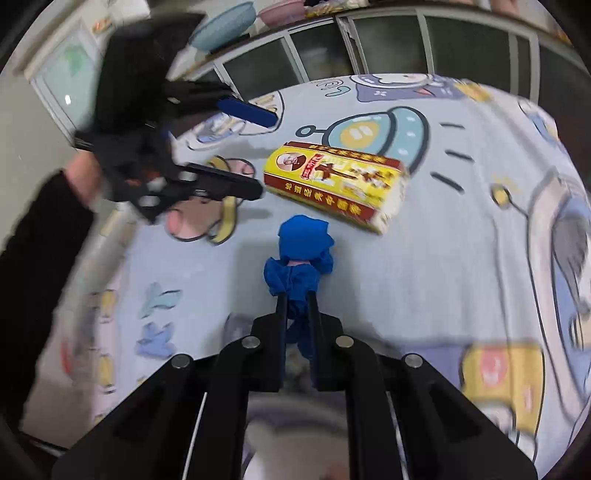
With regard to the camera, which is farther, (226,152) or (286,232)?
(226,152)

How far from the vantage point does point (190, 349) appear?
15.9 centimetres

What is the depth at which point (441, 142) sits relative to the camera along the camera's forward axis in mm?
187

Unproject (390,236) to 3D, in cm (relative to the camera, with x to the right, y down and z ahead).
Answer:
(6.9, -0.2, 15.5)

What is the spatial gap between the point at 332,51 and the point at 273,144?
1.51 meters

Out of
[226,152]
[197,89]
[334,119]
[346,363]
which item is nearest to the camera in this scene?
[346,363]

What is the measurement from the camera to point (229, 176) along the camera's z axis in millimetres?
130

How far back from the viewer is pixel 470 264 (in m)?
0.12

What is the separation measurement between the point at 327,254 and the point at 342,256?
25 mm

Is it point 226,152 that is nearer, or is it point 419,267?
point 419,267

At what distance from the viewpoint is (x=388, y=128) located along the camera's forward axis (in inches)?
8.87

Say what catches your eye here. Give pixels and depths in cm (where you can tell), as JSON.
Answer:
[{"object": "black sleeve", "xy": [37, 240]}, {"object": "box", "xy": [336, 185], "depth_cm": 15.6}]

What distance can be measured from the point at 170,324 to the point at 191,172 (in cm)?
14.5

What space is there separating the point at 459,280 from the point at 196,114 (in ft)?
0.79

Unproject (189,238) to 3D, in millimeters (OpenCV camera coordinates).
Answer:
(-120, -2, 237)

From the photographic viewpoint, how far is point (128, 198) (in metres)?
0.10

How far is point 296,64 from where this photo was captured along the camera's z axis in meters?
1.14

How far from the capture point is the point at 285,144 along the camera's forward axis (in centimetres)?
20.4
